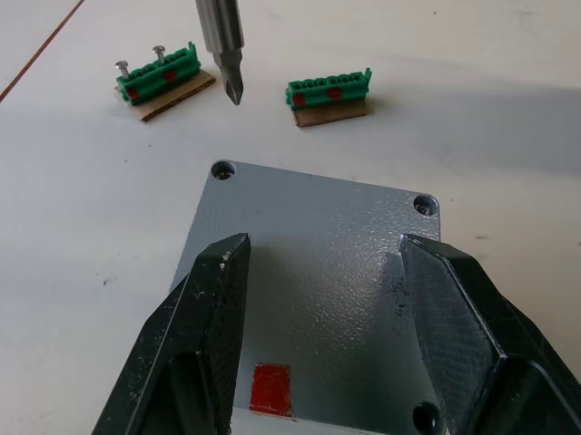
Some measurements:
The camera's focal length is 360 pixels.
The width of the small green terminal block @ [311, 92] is 1.4 centimetres.
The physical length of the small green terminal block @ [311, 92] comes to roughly 4.6 centimetres.
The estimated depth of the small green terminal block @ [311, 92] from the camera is 19.3 centimetres.
